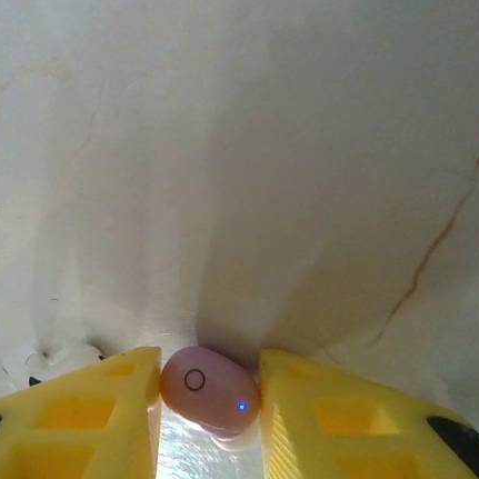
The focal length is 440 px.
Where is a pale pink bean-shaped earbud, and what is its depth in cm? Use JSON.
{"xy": [208, 388], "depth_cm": 8.8}
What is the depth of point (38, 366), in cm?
11.9
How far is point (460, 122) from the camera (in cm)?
5.3
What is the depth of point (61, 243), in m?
0.10
